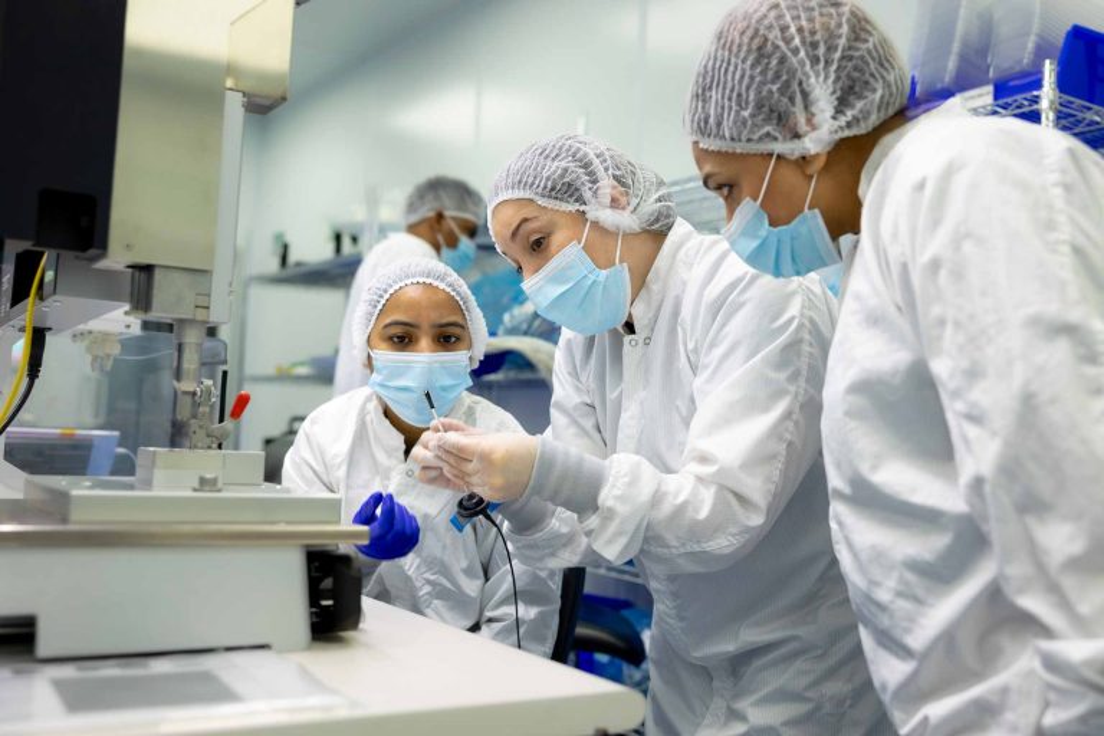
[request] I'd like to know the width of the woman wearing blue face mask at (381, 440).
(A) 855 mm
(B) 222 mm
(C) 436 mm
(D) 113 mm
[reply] C
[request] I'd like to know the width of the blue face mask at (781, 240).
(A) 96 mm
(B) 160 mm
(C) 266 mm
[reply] B
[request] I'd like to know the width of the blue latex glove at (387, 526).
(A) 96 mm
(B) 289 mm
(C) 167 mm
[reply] A
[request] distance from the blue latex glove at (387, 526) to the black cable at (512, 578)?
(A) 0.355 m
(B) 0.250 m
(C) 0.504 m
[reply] C
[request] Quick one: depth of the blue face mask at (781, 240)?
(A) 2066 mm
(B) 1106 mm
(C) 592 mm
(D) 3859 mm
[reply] A
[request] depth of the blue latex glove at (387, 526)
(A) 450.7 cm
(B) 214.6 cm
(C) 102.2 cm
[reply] B
